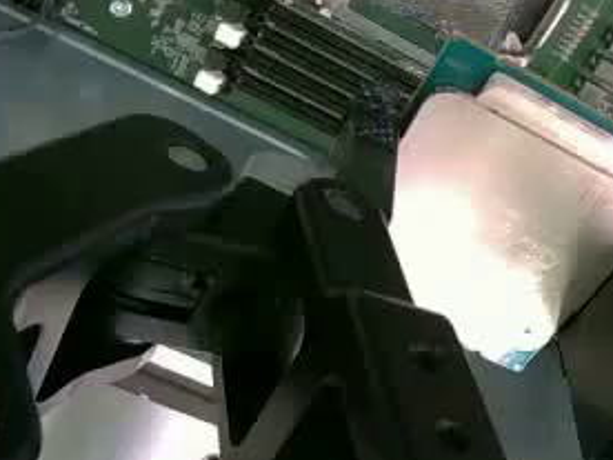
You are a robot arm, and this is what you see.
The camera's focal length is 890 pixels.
Query: Give me the depth of the cpu @ 514,214. I need it in inches.
Result: It's roughly 5.6 inches from the lens.
Query: Of the two, pixel 292,267 and pixel 36,67, which one is farther back?
Result: Pixel 36,67 is further.
Query: How far away does pixel 41,172 sit from the point where this was shot? I need it in inches.
Result: I'd estimate 3.7 inches.
Query: pixel 325,274 further from lens than pixel 218,121
Result: No
Query: How far from the camera would you say pixel 165,318 is? I need it in inches.
Result: I'd say 4.2 inches.
Query: Does pixel 323,441 lie beyond 5 inches of the camera?
Result: No
Query: Estimate the true distance between the cpu @ 514,214 and pixel 292,267. I need it in inches.
Result: It's about 2.0 inches.
Query: Any idea how far pixel 165,318 is from pixel 325,274? I need it in inches.
Result: 0.9 inches
